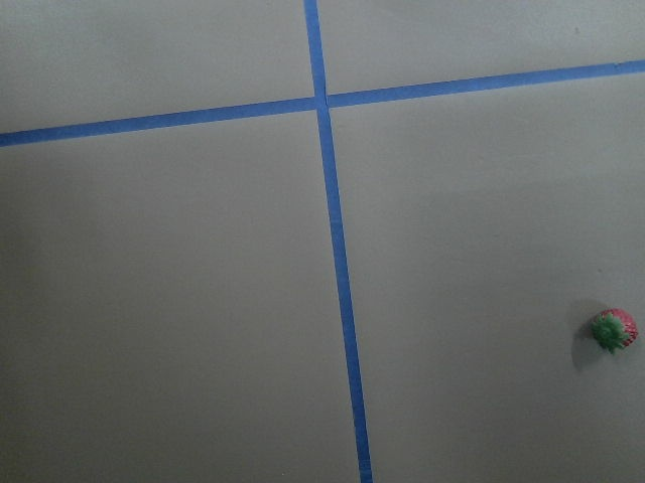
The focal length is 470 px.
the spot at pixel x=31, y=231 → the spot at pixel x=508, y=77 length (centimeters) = 39.3
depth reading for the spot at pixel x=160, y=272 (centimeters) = 37.1
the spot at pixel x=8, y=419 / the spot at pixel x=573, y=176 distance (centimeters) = 49.2
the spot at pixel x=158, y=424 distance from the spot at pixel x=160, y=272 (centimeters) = 12.3
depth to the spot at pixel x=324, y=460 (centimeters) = 38.1
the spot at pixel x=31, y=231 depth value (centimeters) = 36.7
